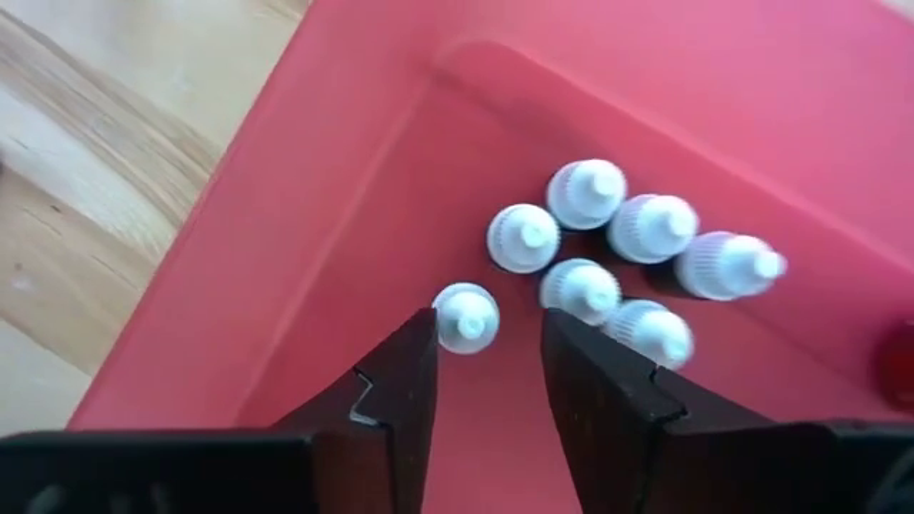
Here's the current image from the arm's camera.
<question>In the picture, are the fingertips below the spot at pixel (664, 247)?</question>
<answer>Yes.</answer>
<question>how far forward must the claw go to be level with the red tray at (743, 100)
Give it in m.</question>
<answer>Something like 0.066 metres.</answer>
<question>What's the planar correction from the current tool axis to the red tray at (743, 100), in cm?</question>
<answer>The gripper should go 8.5 centimetres to the right and 5.1 centimetres up.</answer>
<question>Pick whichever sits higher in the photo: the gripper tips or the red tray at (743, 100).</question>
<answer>The red tray at (743, 100) is higher in the photo.</answer>
